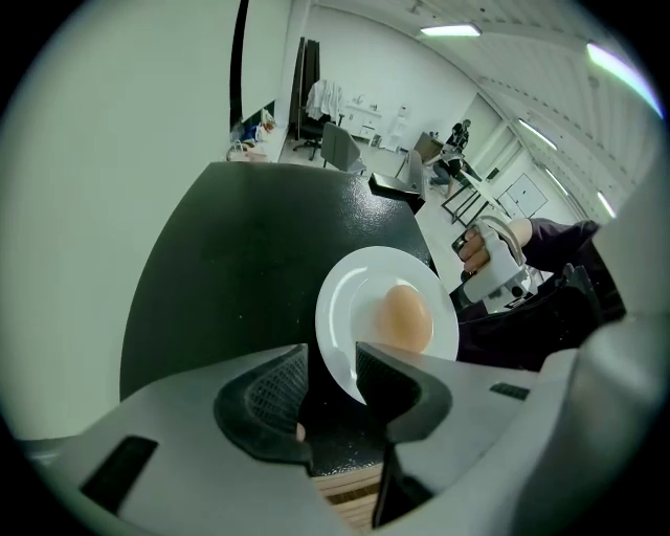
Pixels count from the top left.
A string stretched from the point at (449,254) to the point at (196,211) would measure 250.0 cm.
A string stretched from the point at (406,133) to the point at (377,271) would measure 472.8 cm.
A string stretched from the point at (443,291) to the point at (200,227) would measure 29.3 cm.
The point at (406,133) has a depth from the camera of 301.1 cm.
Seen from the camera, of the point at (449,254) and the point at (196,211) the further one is the point at (449,254).
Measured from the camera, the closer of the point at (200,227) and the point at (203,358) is the point at (203,358).
